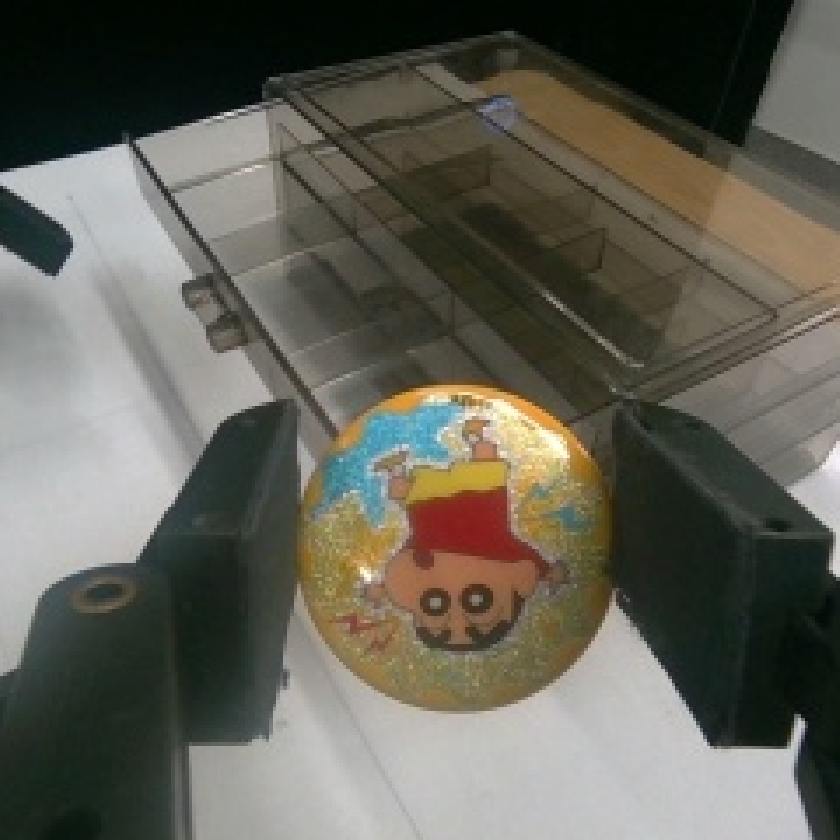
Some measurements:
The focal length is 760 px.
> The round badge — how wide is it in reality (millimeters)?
Looks like 35 mm.
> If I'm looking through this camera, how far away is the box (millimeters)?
About 242 mm from the camera.
